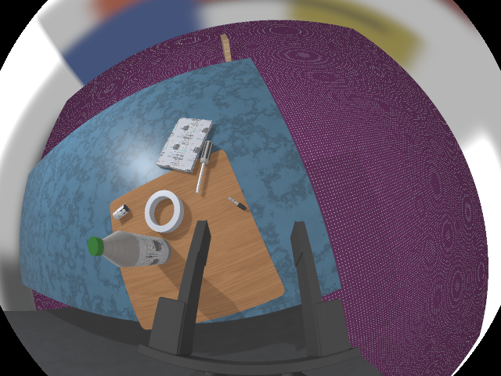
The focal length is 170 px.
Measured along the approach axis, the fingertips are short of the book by 0.35 m.
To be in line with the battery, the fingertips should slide 0.37 m left.
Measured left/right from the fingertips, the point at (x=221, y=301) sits 0.07 m left.
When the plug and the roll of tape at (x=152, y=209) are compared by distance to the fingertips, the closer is the plug.
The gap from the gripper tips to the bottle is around 0.24 m.
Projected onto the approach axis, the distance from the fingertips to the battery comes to 0.18 m.
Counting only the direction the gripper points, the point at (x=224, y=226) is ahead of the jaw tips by 0.17 m.
